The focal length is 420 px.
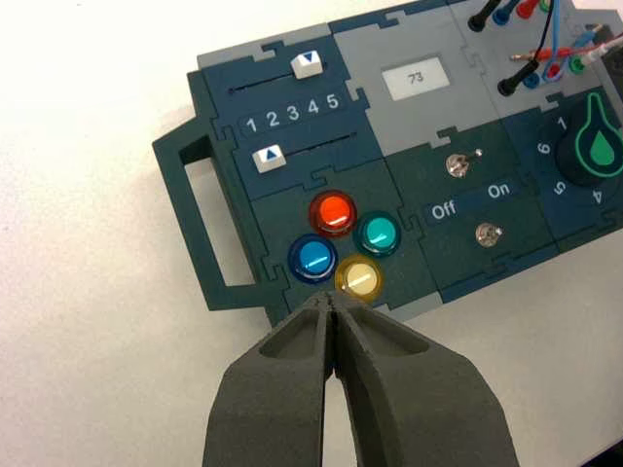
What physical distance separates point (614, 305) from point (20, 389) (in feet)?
1.71

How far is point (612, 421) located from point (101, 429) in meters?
0.44

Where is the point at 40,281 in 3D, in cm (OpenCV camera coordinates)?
(-21.5, 3.8, 32.5)

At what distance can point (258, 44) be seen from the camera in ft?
0.97

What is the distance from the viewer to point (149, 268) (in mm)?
341

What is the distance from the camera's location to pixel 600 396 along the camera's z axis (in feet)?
1.27

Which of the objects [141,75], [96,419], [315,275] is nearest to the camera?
[315,275]

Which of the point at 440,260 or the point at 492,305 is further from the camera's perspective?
the point at 492,305

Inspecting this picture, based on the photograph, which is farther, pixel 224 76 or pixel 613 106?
pixel 613 106

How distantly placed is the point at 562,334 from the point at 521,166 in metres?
0.18

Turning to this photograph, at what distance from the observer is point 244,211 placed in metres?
0.27

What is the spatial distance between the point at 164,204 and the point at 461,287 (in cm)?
24.3

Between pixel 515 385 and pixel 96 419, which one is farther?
pixel 515 385

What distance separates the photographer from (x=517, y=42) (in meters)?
0.33

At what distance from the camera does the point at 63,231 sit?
33.4 cm

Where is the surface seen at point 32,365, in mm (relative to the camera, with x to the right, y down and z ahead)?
(-214, 102, 315)

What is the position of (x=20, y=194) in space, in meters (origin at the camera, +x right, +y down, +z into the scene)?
(-0.236, -0.032, 0.334)

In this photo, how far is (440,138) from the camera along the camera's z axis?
0.31 metres

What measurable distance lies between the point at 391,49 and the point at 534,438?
35.0 centimetres

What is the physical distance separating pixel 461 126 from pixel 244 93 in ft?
0.52

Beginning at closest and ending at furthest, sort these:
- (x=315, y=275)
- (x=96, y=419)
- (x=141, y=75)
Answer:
1. (x=315, y=275)
2. (x=96, y=419)
3. (x=141, y=75)

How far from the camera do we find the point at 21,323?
31.9cm

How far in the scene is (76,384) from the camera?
12.52 inches
